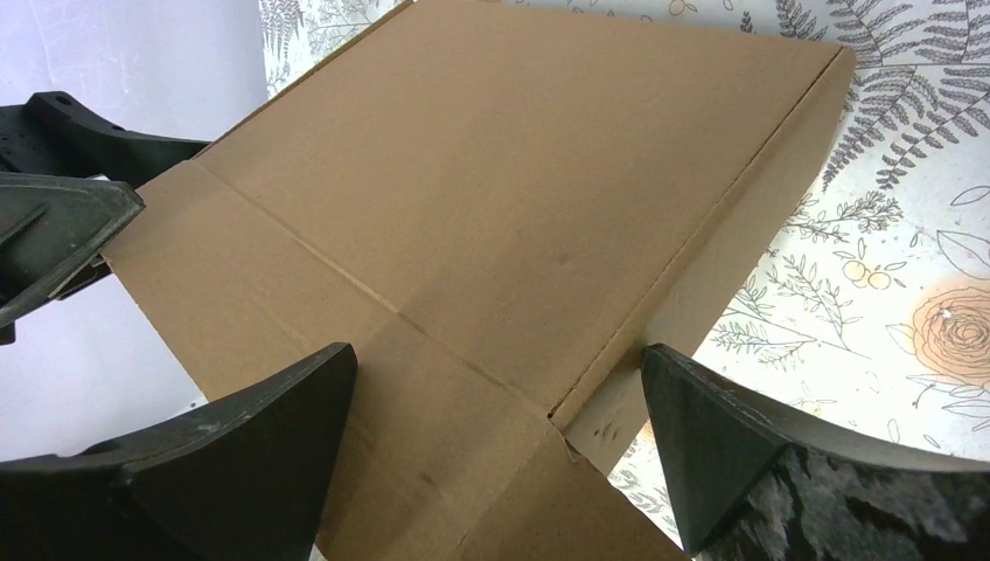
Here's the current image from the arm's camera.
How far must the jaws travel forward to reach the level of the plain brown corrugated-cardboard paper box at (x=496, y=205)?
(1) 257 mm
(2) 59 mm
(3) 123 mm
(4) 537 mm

2

